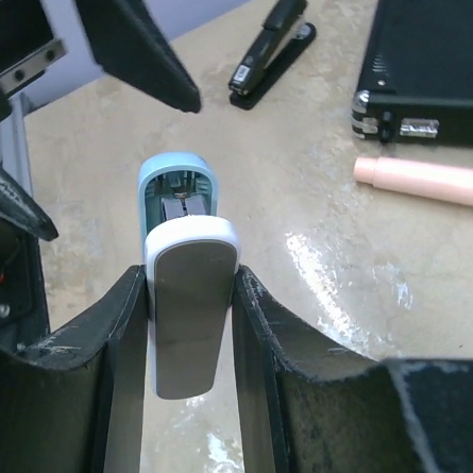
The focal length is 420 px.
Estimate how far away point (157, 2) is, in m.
0.620
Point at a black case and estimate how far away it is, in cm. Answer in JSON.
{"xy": [443, 77], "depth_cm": 38.9}
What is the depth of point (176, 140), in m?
0.539
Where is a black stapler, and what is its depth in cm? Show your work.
Location: (285, 37)
Edges: (235, 104), (307, 4)
Apparent size = √((307 - 235)² + (104 - 4)²) = 123 px
True size ≈ 15.2 cm
Depth = focal length × true size / apparent size = 420 × 15.2 / 123 = 51.9 cm
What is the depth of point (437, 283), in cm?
36.4
